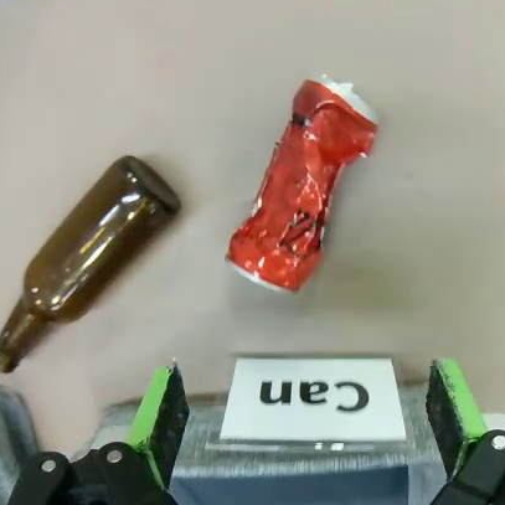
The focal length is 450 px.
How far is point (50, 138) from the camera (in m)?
0.30
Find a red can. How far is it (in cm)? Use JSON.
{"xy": [303, 185], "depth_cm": 26.2}
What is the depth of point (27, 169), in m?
0.30
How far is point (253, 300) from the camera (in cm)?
31.4
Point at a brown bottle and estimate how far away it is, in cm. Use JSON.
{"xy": [83, 258], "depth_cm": 26.2}
